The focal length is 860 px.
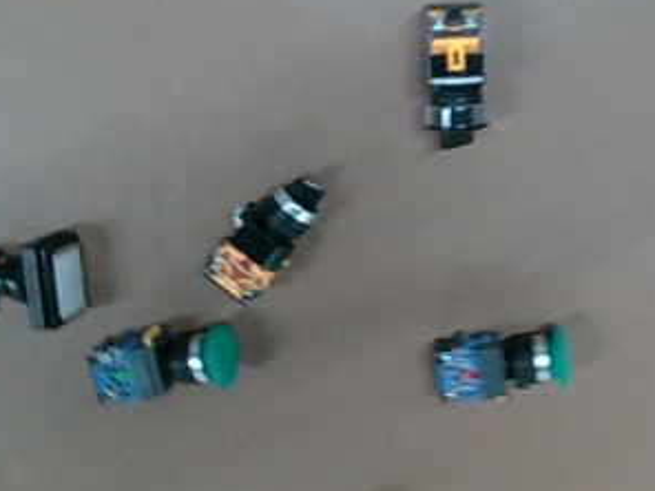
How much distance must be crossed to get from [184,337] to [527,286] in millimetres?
206

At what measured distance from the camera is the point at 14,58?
50.5cm

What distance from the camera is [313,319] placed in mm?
530

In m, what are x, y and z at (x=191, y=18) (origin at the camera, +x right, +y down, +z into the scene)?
(-0.073, -0.124, 0.486)

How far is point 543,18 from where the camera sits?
18.16 inches

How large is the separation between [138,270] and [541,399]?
0.258 meters

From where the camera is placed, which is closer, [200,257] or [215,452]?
[200,257]

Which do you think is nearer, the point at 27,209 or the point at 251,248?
the point at 251,248

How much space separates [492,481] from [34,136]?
347 mm

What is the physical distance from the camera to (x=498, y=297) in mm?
512

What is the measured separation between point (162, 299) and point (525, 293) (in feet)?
0.716

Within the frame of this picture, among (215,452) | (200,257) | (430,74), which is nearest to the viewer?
(430,74)

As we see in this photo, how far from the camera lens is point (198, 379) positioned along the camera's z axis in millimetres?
518

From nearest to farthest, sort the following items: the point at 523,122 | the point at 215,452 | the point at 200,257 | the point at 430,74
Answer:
the point at 430,74
the point at 523,122
the point at 200,257
the point at 215,452

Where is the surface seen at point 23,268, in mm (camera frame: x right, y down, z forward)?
(-167, 13, 512)

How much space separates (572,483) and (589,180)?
0.204 meters

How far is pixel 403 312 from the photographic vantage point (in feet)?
1.714

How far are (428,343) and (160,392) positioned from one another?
16.0 cm

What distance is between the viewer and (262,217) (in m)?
0.492

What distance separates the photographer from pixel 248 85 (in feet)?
1.617

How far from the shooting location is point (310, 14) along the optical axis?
0.477 metres

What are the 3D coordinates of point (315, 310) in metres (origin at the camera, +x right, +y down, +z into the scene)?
(-0.006, 0.040, 0.528)

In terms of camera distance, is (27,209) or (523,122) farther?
(27,209)
